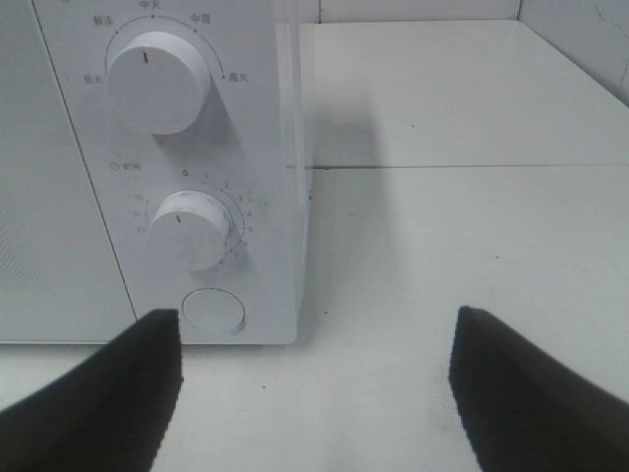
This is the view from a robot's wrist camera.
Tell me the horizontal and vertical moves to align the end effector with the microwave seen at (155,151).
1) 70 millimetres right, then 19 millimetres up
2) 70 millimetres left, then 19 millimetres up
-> 2) 70 millimetres left, then 19 millimetres up
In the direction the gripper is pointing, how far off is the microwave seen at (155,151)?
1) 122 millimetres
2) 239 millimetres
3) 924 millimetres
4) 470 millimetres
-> 1) 122 millimetres
